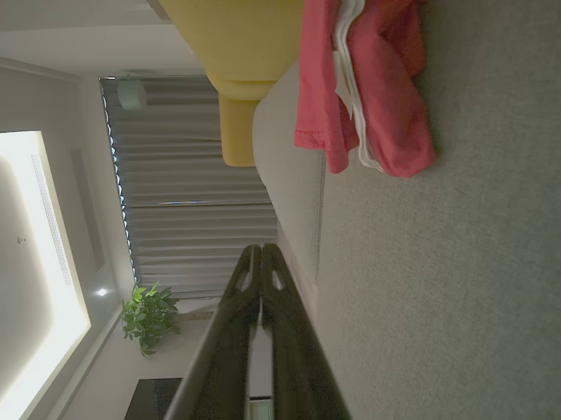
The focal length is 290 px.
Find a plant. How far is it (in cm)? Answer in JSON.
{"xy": [151, 310], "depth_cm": 353.9}
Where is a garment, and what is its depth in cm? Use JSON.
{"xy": [386, 47], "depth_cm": 15.3}
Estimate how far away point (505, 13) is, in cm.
12.1
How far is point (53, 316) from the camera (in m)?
2.797
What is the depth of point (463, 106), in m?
0.147
